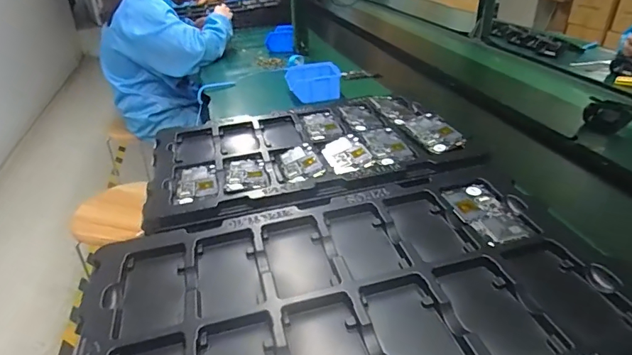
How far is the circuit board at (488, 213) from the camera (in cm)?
54.7
